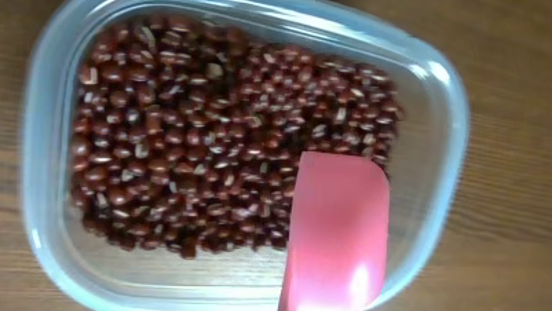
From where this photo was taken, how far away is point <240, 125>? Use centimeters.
Approximately 18.3 centimeters.

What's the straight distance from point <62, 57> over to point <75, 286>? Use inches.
Around 2.8 inches.

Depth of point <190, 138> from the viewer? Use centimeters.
It's 17.0 centimeters away.

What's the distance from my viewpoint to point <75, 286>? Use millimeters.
Estimated at 143 millimeters.

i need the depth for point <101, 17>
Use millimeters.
Roughly 131 millimeters from the viewpoint.

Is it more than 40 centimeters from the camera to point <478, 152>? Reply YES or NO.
NO.

